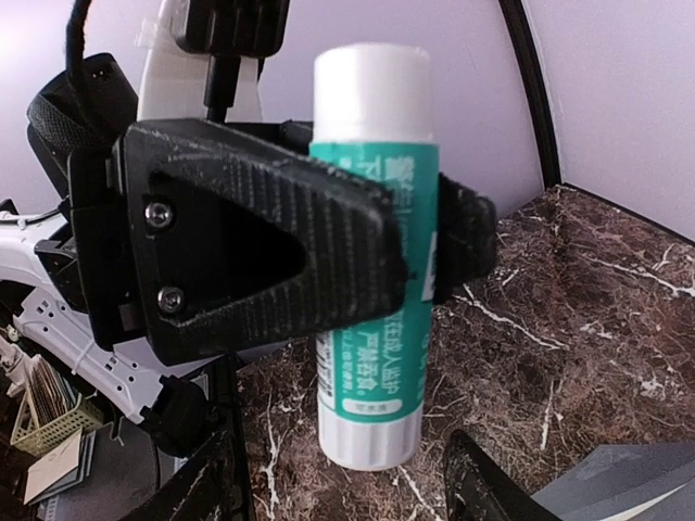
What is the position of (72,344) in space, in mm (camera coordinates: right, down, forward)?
(-293, 92, 332)

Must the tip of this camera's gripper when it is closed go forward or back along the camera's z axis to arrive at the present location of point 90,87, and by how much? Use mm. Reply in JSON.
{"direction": "forward", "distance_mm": 41}

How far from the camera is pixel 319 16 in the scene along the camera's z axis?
453mm

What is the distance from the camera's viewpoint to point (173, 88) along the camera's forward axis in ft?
0.37

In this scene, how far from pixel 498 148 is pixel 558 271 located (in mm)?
268

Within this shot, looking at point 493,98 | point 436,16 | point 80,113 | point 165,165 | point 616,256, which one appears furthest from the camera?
point 493,98

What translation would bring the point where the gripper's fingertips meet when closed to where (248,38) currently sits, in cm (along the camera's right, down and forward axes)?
(-2.9, -12.3, 0.8)

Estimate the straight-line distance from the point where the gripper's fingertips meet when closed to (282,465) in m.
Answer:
0.39

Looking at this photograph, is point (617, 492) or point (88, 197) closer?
point (88, 197)

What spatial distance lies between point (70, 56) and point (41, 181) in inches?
19.19

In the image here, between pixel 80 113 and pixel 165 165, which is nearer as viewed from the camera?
pixel 165 165

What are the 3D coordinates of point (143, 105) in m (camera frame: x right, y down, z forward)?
(-0.068, -0.054, 0.111)

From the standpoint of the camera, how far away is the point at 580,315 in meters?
0.40

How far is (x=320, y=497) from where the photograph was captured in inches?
14.37

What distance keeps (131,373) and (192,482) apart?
373 mm

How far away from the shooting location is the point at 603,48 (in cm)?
39.8

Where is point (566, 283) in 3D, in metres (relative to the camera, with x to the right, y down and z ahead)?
(0.320, 0.032, 0.453)

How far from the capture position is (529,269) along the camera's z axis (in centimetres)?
50.8

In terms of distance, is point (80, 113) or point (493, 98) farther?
point (493, 98)

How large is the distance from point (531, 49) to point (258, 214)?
27.55 inches

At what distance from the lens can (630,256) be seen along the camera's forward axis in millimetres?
426

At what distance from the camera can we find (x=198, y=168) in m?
0.07

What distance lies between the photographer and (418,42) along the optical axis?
19.97 inches

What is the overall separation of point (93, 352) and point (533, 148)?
79.5 cm

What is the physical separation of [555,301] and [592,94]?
352 millimetres

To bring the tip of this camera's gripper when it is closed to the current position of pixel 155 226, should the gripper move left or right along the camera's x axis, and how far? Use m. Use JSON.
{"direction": "left", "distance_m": 0.045}

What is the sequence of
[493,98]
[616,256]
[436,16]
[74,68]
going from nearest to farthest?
1. [74,68]
2. [616,256]
3. [436,16]
4. [493,98]
